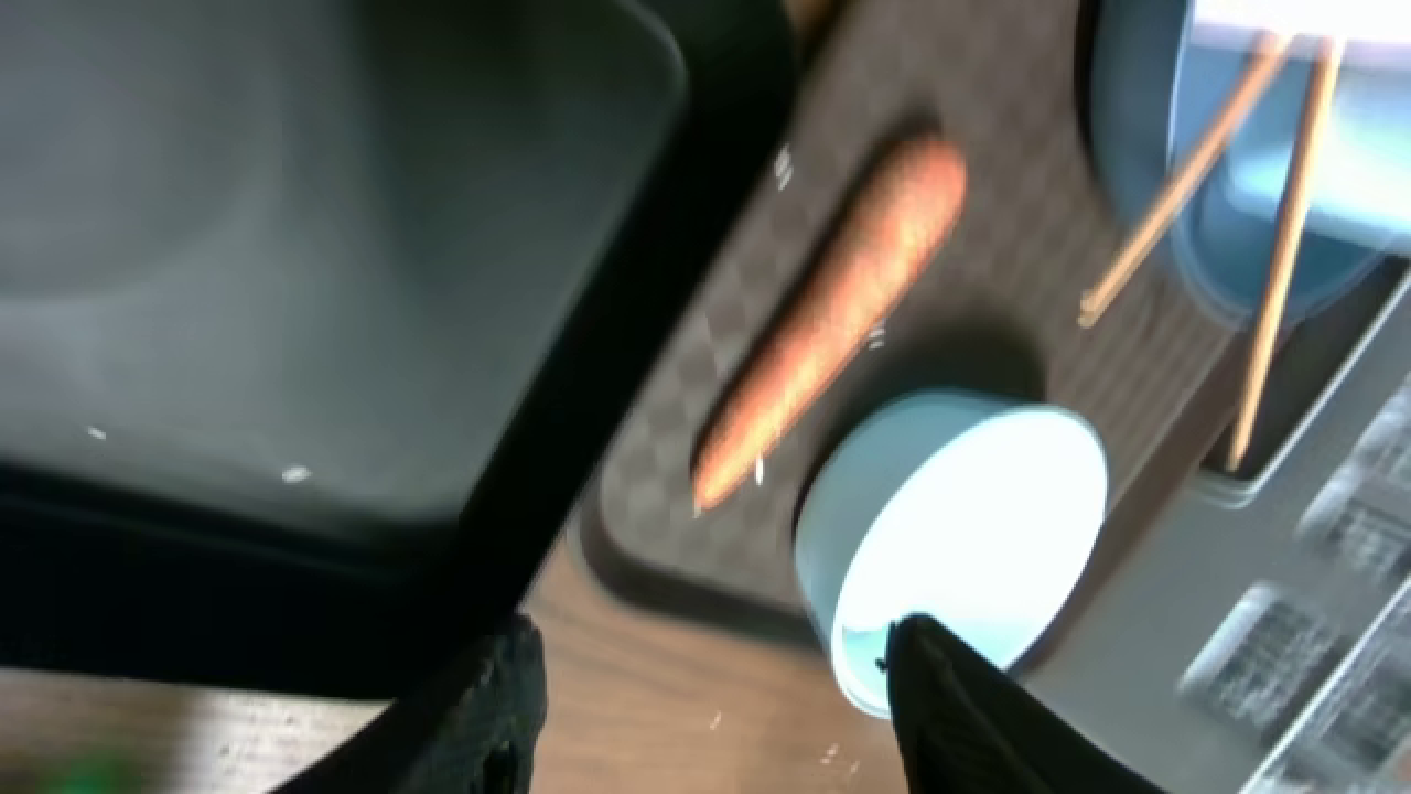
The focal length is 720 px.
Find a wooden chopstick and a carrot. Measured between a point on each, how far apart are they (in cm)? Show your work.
Wooden chopstick: pixel (1330, 80), depth ≈ 23.6 cm
Carrot: pixel (898, 221), depth ≈ 20.1 cm
Offset across the image ≈ 16.3 cm
Depth offset = 23.6 - 20.1 = 3.5 cm
Total distance = sqrt(offset across the image^2 + depth offset^2) = sqrt(16.3^2 + 3.5^2) = 16.7 cm
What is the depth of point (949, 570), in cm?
29.6
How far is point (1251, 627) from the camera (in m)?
0.335
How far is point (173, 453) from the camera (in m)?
0.166
